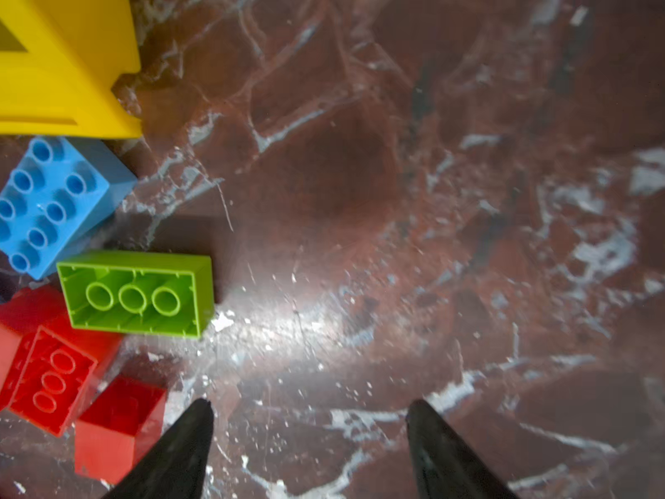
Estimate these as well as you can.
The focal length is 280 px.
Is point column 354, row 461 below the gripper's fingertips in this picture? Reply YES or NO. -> YES.
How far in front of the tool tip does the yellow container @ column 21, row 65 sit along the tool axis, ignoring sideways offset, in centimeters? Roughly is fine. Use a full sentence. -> The forward distance from the fingertips along the approach axis to the yellow container @ column 21, row 65 is 4 centimeters.
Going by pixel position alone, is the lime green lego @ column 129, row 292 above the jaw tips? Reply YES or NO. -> YES.
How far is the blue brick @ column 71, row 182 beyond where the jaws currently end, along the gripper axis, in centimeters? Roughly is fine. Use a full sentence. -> To be level with the blue brick @ column 71, row 182, the gripper must still advance 5 centimeters.
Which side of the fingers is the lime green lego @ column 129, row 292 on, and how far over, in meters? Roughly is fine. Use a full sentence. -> The lateral move that lines the hand up with the lime green lego @ column 129, row 292 is 0.09 meters left.
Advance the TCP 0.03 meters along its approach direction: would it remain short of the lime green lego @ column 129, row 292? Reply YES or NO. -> YES
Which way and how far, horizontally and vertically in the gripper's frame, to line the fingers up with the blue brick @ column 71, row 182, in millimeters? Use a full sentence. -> The sideways and vertical offset from the gripper's axis to the blue brick @ column 71, row 182 is 100 millimeters left and 59 millimeters up.
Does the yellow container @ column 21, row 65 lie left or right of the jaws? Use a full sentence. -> Relative to my fingers, the yellow container @ column 21, row 65 is on my left.
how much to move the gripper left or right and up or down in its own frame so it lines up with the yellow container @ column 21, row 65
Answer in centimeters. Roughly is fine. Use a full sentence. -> To line the gripper up with the yellow container @ column 21, row 65 in its own frame, it should move 9 centimeters left and 10 centimeters up.
